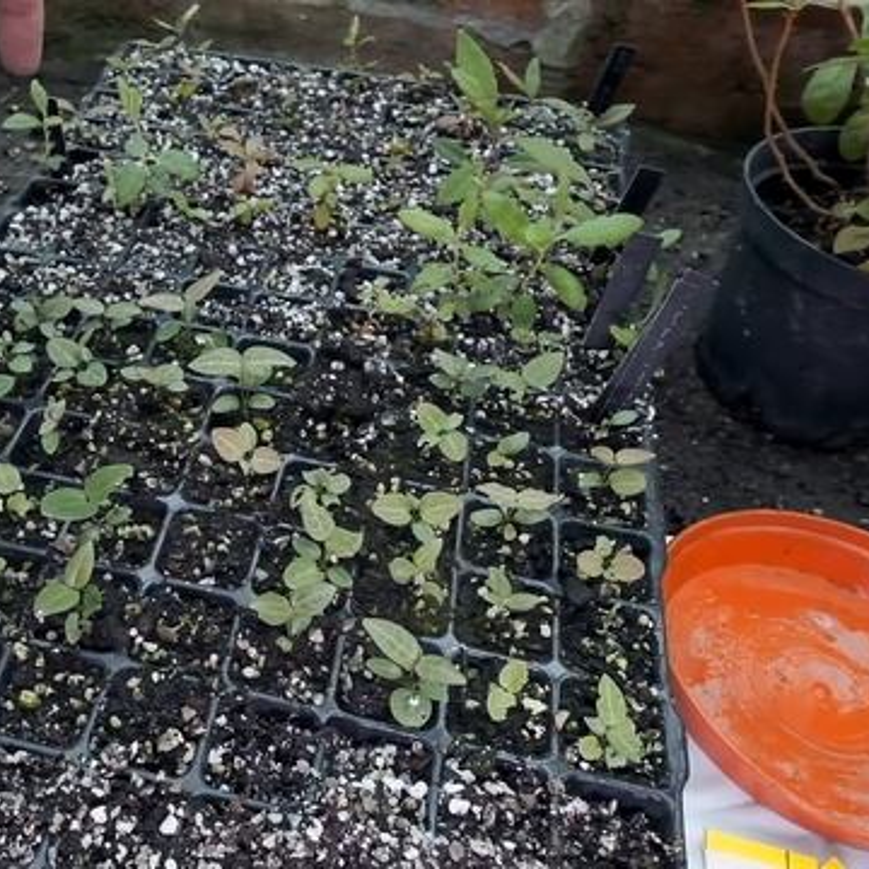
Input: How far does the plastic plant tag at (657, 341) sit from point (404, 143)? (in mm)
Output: 283 mm.
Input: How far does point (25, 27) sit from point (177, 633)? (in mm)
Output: 333 mm.
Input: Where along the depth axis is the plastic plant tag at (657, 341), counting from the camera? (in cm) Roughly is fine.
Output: 69 cm.
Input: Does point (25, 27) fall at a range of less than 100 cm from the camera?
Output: Yes.
